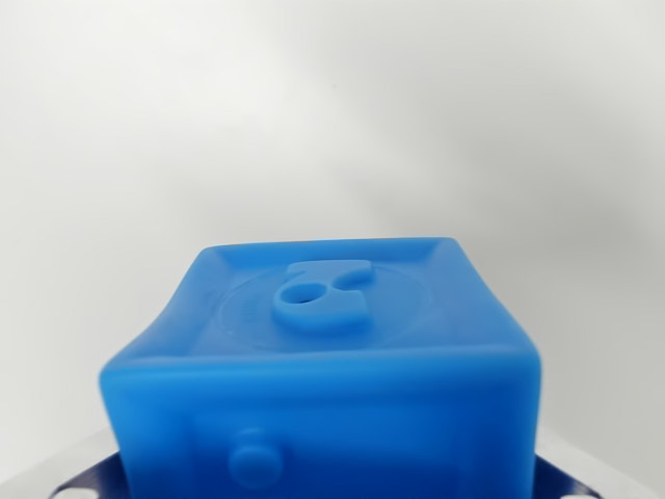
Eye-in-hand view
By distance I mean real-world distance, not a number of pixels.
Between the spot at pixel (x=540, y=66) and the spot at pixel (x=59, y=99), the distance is 0.20 m.
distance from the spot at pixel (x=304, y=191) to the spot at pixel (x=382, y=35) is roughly 0.07 m
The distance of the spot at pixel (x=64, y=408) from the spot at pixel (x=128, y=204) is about 0.11 m.
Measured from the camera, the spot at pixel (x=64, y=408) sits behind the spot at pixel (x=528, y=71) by 0.04 m.
